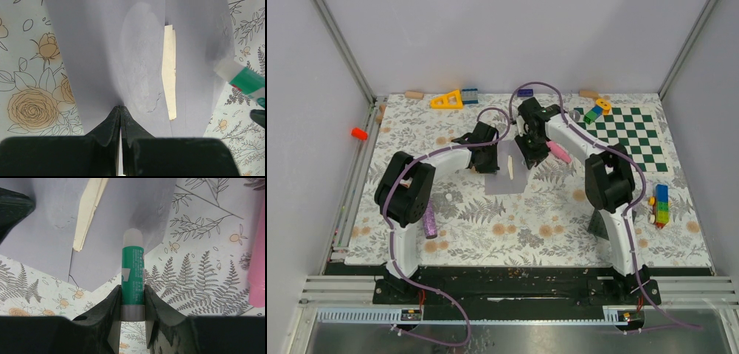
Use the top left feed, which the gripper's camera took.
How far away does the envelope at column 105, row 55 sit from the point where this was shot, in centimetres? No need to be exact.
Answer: ~13 centimetres.
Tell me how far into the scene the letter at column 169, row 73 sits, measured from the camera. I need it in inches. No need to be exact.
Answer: ~6 inches.
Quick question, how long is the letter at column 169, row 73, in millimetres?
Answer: ~96 millimetres.
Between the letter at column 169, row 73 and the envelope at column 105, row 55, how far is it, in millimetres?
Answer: ~64 millimetres.
